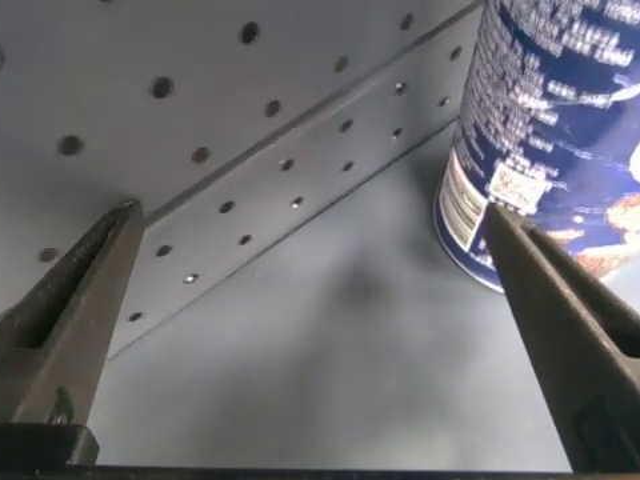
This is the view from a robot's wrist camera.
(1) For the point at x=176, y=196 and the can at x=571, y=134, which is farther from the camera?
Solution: the point at x=176, y=196
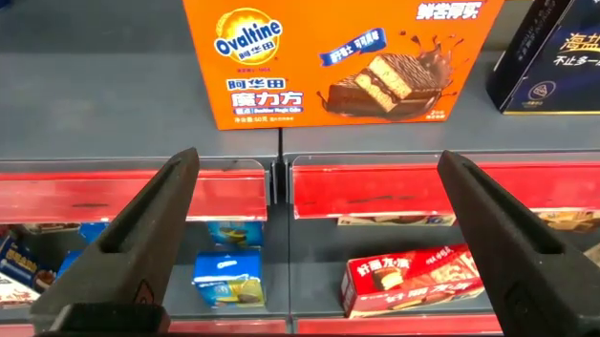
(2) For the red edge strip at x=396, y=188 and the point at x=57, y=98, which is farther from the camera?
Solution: the point at x=57, y=98
